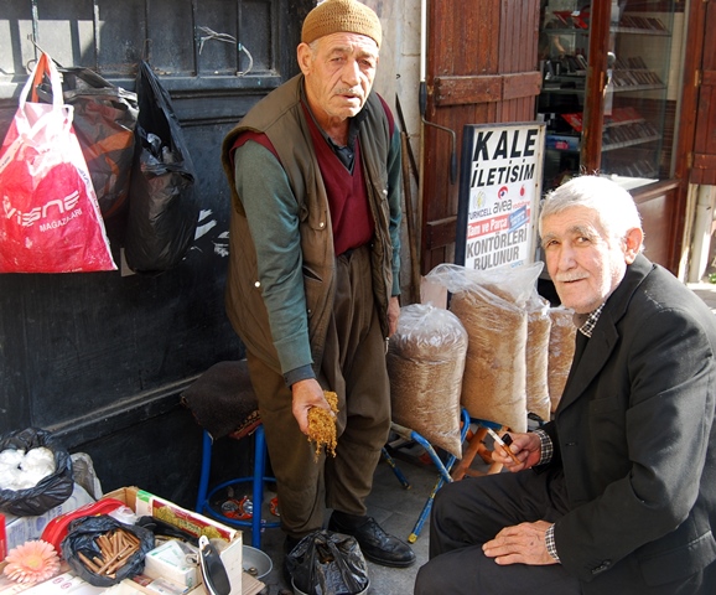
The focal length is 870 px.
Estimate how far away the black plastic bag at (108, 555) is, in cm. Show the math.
Endpoints: (61, 547), (154, 547)
Actual span ≈ 26.4 cm
Apparent span = 154 - 61 = 93 px
Depth = focal length * actual span / apparent span = 870 * 26.4 / 93 = 247.0 cm
